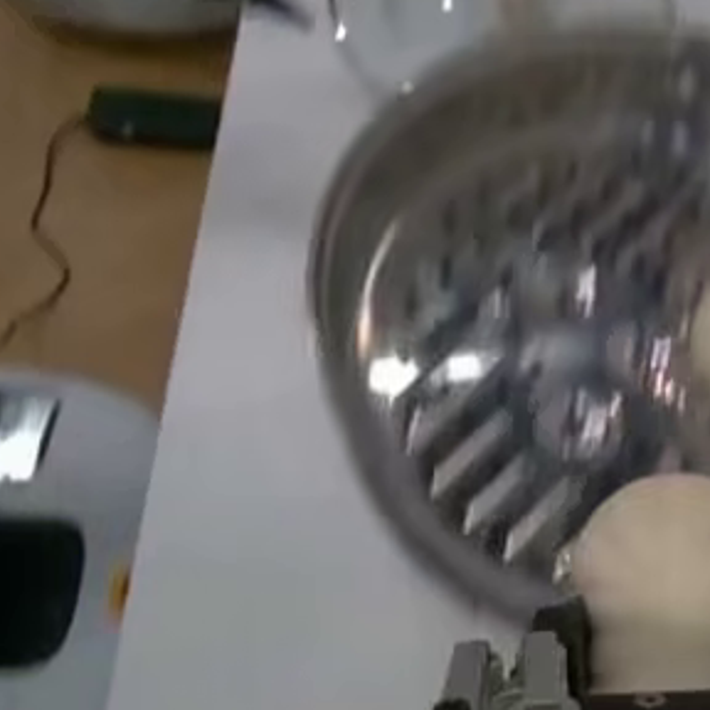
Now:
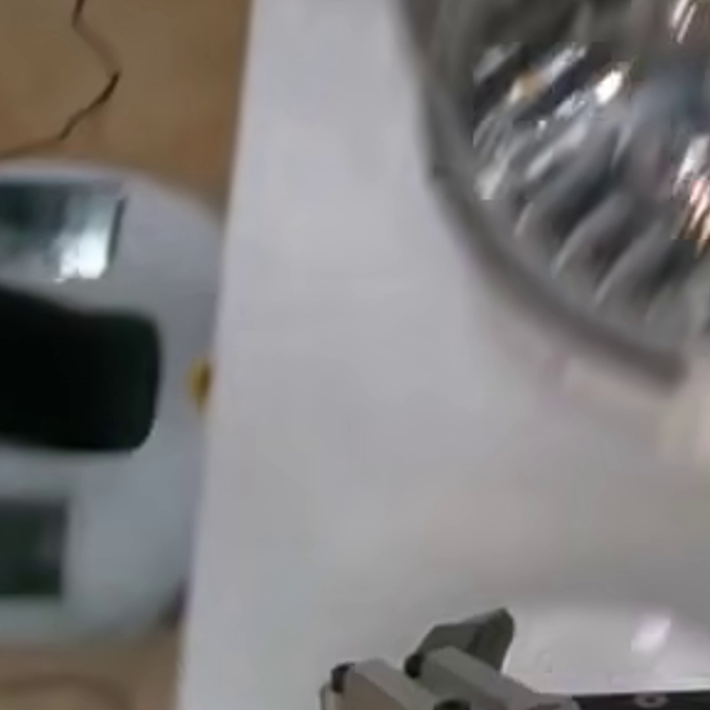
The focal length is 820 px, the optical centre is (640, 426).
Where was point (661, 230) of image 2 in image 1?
[567, 488]
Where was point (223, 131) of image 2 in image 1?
[168, 329]
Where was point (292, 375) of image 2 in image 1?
[206, 618]
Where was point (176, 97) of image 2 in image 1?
[124, 297]
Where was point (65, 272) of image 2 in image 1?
out of view
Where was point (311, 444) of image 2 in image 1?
[222, 691]
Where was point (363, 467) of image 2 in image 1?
out of view
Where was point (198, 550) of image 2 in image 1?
out of view
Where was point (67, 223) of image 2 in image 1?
out of view
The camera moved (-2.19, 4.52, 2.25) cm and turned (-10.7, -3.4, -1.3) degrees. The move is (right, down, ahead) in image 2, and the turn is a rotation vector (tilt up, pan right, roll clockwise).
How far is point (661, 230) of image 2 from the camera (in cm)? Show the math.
Match in image 1: (567, 488)
Lens distortion: small
Without the rotation = (567, 488) rotated by (10.7, 3.4, 1.3) degrees = (616, 333)
Shift in y = 333 - 230 = 103 px
Pixels from centre = 333 - 426 = -93 px
Depth = (focal length * move down - pixels from centre * move ahead) / shift = (820 * 4.52 - (-93) * 2.25) / 103 = (3706.4 - (-209.25)) / 103 = 3915.65 / 103 = 38.0 cm
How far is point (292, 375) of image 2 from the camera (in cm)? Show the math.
Match in image 1: (206, 618)
Lens distortion: small
Without the rotation = (206, 618) rotated by (10.7, 3.4, 1.3) degrees = (274, 450)
Shift in y = 450 - 375 = 75 px
Pixels from centre = 450 - 426 = 24 px
Depth = (focal length * move down - pixels from centre * move ahead) / shift = (820 * 4.52 - 24 * 2.25) / 75 = (3706.4 - 54) / 75 = 3652.4 / 75 = 48.7 cm
